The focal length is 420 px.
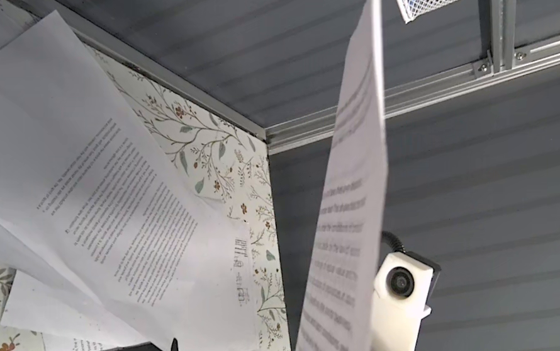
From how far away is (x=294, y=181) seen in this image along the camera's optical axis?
895 millimetres

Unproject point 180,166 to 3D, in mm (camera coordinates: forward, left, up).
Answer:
(627, 131, 6)

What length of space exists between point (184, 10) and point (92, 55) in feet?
0.385

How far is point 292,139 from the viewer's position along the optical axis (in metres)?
0.901

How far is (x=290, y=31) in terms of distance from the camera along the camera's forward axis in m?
0.626

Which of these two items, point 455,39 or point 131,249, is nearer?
point 131,249

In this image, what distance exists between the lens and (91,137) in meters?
0.509

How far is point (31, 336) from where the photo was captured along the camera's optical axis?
392mm

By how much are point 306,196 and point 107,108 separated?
43.1 cm

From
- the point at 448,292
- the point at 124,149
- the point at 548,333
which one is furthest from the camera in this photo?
the point at 448,292

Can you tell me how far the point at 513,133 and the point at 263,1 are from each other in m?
0.449

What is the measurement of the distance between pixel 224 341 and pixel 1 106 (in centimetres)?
36.0

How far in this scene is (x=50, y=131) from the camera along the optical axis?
468 mm

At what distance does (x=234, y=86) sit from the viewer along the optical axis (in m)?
0.749

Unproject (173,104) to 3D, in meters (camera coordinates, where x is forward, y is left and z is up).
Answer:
(0.648, 0.141, 0.085)

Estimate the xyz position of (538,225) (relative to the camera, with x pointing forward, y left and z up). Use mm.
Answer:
(640, -427, -75)

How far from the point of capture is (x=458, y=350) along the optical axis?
662 millimetres

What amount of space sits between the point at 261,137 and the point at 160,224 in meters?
0.366

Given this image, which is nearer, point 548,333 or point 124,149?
point 124,149

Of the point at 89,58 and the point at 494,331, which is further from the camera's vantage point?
the point at 494,331

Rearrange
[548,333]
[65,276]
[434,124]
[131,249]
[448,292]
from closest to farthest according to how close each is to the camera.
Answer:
[65,276] → [131,249] → [548,333] → [448,292] → [434,124]

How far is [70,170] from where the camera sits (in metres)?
0.474

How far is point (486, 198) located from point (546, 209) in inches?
3.83
